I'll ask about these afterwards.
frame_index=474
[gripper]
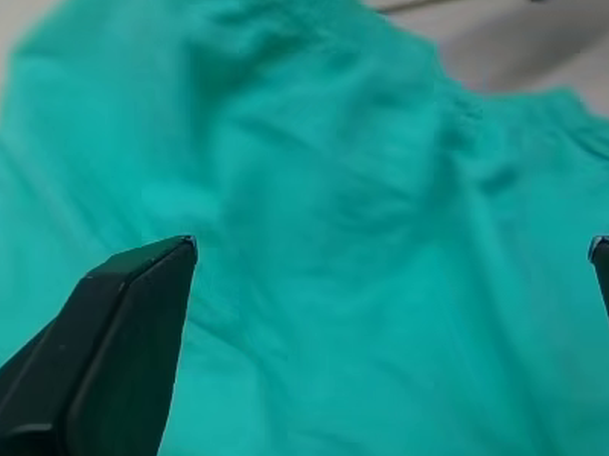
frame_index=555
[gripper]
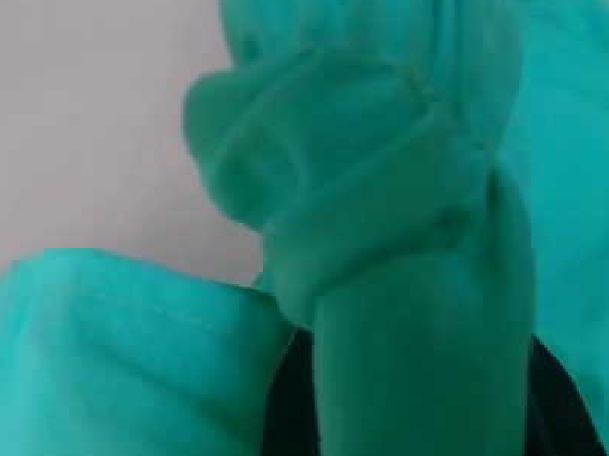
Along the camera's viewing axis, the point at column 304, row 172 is six centimetres out.
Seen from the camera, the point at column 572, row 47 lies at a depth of twenty centimetres.
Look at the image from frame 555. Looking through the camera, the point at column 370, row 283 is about six centimetres away.
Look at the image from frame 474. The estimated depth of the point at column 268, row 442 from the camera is twenty-four centimetres.
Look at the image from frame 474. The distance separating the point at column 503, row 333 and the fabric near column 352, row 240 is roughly eight centimetres.
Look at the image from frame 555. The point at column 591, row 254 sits seventeen centimetres from the camera.
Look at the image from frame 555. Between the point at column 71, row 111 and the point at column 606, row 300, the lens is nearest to the point at column 606, row 300.
